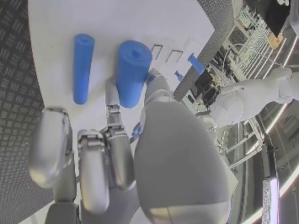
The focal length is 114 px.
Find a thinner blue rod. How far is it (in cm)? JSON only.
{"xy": [82, 67], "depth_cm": 7.3}
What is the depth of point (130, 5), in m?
0.079
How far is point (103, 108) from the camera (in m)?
0.159
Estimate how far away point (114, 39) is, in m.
0.093
